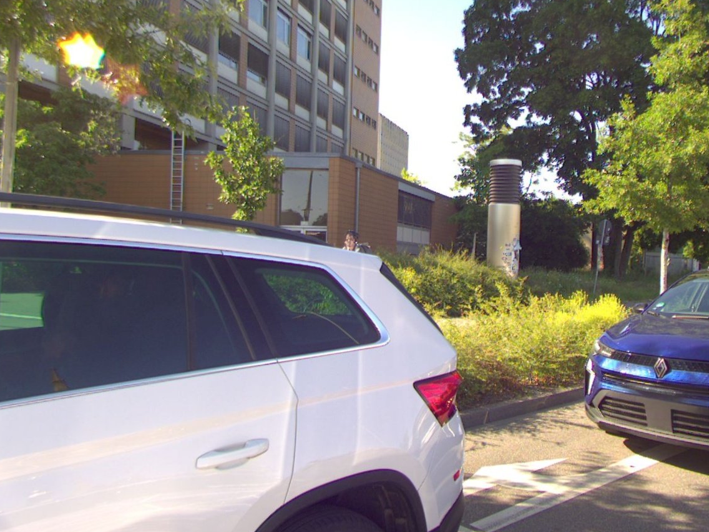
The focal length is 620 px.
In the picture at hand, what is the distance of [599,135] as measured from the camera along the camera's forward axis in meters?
11.2

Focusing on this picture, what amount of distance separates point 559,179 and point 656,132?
23781mm

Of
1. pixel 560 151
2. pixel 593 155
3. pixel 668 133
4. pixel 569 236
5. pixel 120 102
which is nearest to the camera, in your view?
pixel 120 102

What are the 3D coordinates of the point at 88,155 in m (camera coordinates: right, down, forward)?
(-9.22, -3.70, 21.84)

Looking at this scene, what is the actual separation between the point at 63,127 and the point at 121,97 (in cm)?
2031

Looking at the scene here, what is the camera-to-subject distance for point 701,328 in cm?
481

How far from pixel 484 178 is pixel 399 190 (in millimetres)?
7663

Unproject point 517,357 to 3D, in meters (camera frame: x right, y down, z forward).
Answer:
(1.95, 1.05, 7.35)

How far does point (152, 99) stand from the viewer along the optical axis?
440 centimetres

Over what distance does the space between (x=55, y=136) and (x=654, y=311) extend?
20.0 metres

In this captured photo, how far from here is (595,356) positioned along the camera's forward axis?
5.43 metres

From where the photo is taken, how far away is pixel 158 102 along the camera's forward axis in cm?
468

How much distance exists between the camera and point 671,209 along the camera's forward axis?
10606 mm

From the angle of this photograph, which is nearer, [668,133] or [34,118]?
[668,133]

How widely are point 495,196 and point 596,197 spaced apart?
6.27 meters

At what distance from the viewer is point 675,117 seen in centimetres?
1097

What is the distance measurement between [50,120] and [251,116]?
18.4 metres

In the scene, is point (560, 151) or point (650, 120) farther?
point (560, 151)

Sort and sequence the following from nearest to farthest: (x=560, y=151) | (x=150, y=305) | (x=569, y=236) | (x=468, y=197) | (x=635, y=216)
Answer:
(x=150, y=305)
(x=635, y=216)
(x=468, y=197)
(x=560, y=151)
(x=569, y=236)

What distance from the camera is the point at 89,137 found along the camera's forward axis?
2076 centimetres

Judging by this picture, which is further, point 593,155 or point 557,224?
point 557,224

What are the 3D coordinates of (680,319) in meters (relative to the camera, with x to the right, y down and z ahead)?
(2.79, 0.44, 5.21)

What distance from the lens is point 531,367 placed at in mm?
7391
